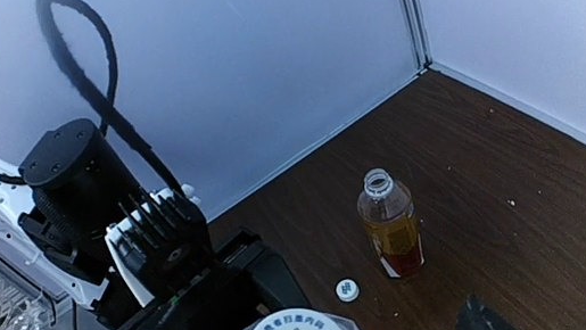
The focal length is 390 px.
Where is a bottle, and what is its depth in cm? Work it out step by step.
Position in the image: (385, 199)
Edges: (366, 231), (414, 213)
Size in the image = √((414 - 366)² + (231 - 213)²) = 51 px
Actual size ≈ 5.9 cm
Depth = focal length · actual size / size in the image = 390 · 5.9 / 51 = 45.1 cm
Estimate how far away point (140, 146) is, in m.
0.62
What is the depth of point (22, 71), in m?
0.47
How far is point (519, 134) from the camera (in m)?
0.61
